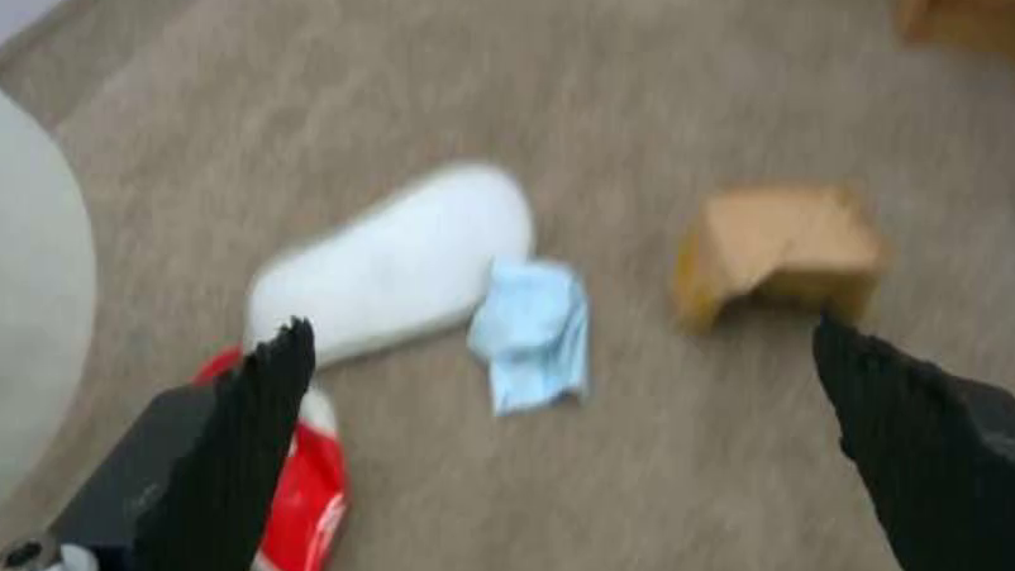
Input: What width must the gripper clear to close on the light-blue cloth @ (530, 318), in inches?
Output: I'd estimate 3.9 inches.
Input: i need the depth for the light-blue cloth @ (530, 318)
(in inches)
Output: Roughly 19.9 inches from the viewpoint.
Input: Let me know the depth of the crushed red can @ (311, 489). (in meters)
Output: About 0.423 meters.
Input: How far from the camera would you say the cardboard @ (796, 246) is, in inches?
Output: About 19.0 inches.
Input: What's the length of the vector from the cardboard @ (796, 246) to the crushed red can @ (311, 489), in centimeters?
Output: 38.9 centimeters or so.
